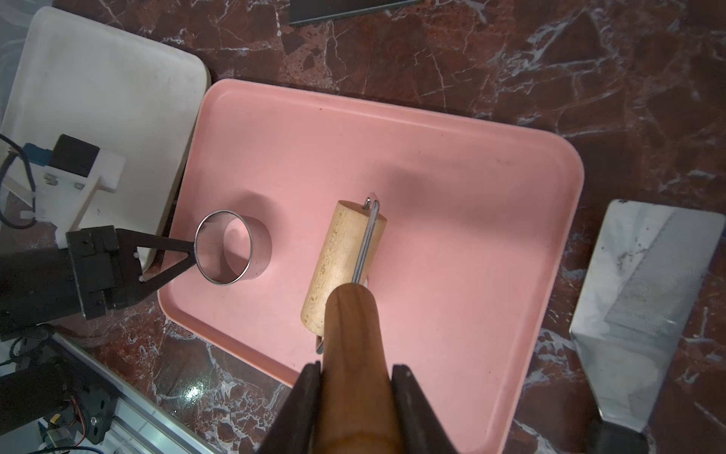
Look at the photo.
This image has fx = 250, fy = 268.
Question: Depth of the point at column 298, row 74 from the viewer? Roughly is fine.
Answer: 0.28 m

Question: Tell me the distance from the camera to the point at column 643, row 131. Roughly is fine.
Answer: 0.19 m

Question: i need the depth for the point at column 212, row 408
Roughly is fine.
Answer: 0.29 m

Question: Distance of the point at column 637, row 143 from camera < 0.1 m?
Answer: no

